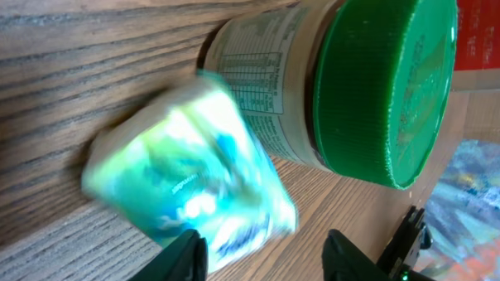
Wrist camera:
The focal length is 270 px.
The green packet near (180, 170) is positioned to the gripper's left.
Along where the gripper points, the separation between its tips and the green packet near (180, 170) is 0.3 in.
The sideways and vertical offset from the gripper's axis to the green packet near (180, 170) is 1.0 in left and 1.0 in up.
